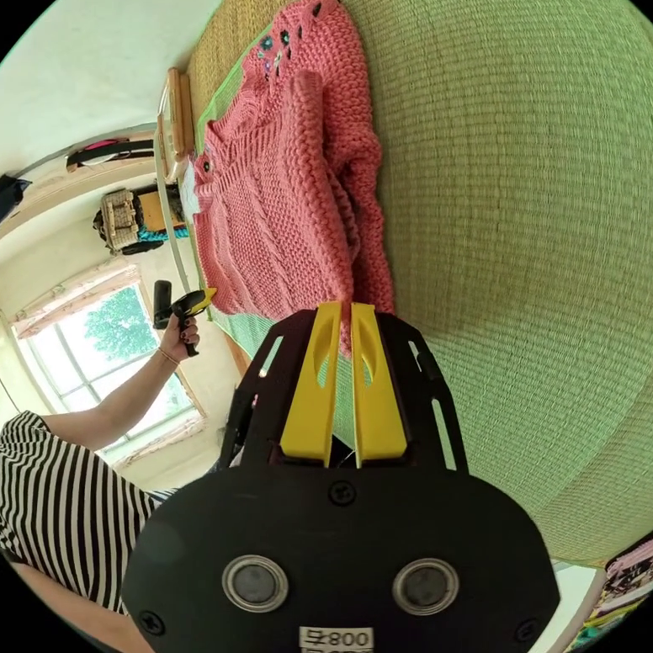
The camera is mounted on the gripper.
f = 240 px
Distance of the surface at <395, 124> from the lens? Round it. about 14 cm
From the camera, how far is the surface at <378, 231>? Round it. about 19 cm
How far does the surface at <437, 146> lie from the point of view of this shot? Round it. about 13 cm
